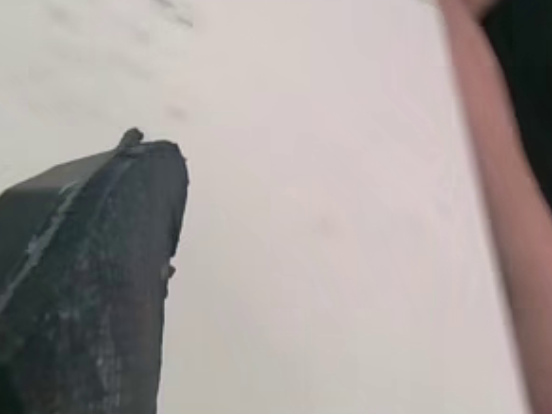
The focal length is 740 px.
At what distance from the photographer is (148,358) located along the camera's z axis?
0.293 feet

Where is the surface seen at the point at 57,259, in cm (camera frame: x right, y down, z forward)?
(-1.9, 0.4, 6.9)

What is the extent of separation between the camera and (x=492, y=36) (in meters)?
0.600

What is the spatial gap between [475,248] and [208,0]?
0.519ft

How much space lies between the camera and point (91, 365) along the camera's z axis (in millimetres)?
73

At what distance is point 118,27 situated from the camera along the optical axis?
28.9cm

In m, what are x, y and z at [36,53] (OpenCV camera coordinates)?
(-0.078, -0.051, 0.258)

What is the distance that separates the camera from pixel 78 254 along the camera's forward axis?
70 mm

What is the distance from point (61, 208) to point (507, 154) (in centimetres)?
47.4

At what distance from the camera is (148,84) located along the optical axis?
27.6 cm

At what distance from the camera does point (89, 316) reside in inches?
2.84

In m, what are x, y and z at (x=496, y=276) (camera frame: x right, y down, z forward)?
(0.093, 0.030, 0.308)

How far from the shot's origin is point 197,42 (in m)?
0.306

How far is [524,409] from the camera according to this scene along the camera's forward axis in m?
0.263
